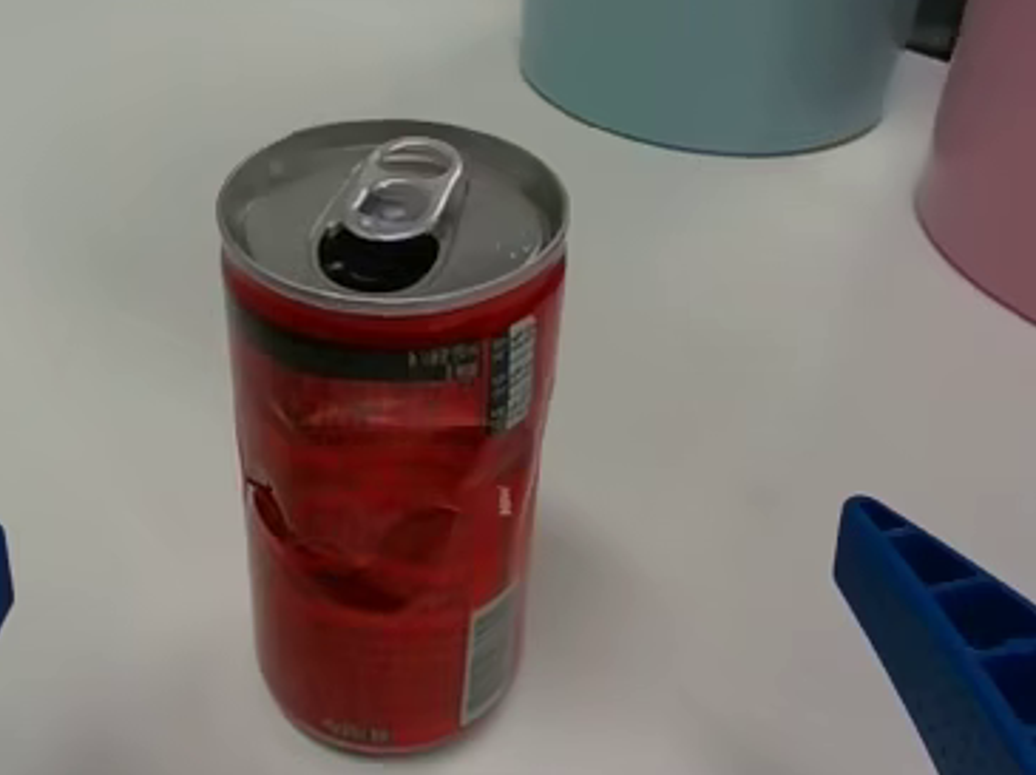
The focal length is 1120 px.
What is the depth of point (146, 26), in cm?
48.8
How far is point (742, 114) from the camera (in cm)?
39.3
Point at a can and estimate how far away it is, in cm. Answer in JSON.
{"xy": [390, 447], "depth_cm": 15.9}
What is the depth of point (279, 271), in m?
0.154
